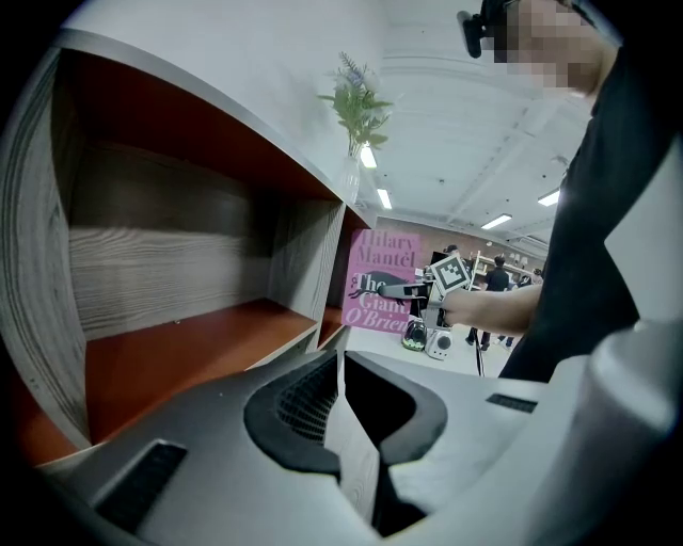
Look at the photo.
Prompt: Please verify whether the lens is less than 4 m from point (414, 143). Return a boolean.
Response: true

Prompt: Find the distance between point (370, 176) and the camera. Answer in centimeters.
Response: 294 cm.

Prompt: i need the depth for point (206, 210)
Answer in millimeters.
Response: Around 166 mm.

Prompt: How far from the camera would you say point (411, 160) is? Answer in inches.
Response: Estimated at 86 in.

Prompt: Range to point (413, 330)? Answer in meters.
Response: I'd say 2.05 m.

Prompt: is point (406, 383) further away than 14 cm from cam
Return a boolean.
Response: false

